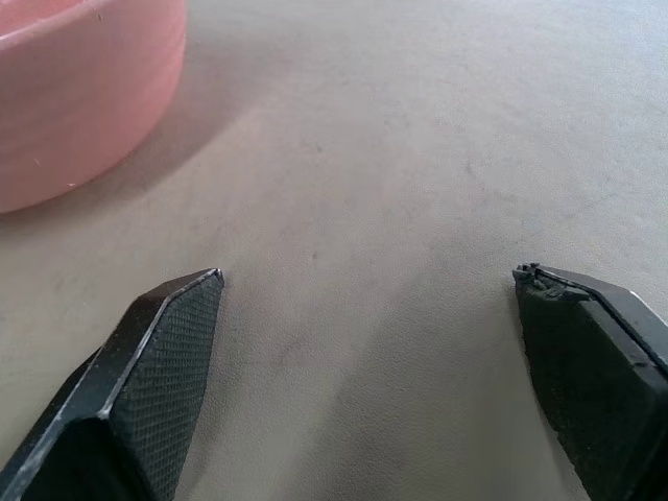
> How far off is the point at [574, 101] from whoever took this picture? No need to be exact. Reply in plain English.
Relative to the camera, the point at [574, 101] sits at a depth of 14 centimeters.
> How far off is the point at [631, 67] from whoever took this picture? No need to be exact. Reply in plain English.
Relative to the camera, the point at [631, 67] sits at a depth of 15 centimeters.
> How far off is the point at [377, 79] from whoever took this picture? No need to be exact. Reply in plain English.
Relative to the camera, the point at [377, 79] sits at a depth of 15 centimeters.
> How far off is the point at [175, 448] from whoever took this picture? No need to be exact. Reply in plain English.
Relative to the camera, the point at [175, 448] sits at a depth of 7 centimeters.
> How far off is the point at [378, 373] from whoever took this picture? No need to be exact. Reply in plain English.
Relative to the camera, the point at [378, 373] sits at a depth of 9 centimeters.
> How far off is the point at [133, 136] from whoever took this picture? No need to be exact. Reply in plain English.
Relative to the camera, the point at [133, 136] sits at a depth of 12 centimeters.
